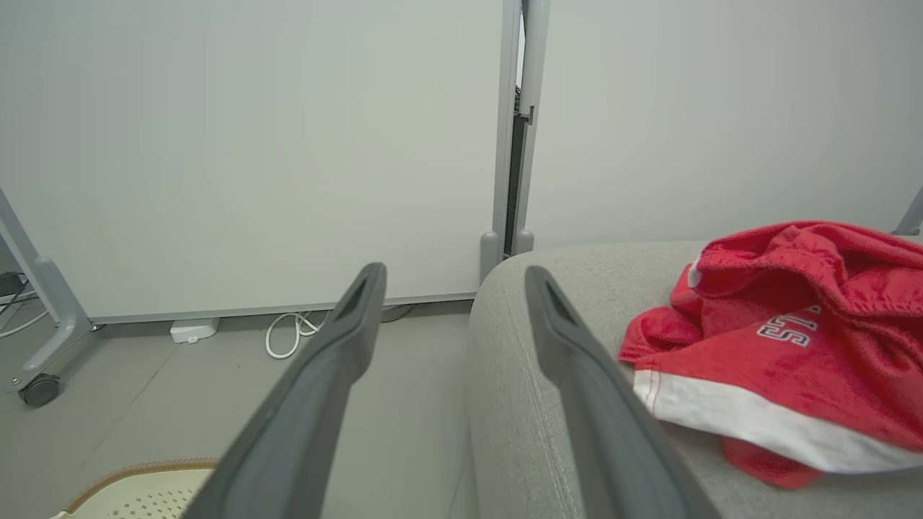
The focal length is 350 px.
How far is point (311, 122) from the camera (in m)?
0.627
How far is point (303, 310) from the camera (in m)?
0.827
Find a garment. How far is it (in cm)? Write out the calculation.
Pixel: (776, 361)
Edge pixels: (770, 226), (770, 482)
Span in pixels = 482 - 226 = 256 px
True span ≈ 16.3 cm
Depth = focal length * true span / span in pixels = 350 * 16.3 / 256 = 22.3 cm
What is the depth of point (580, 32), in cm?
59.4
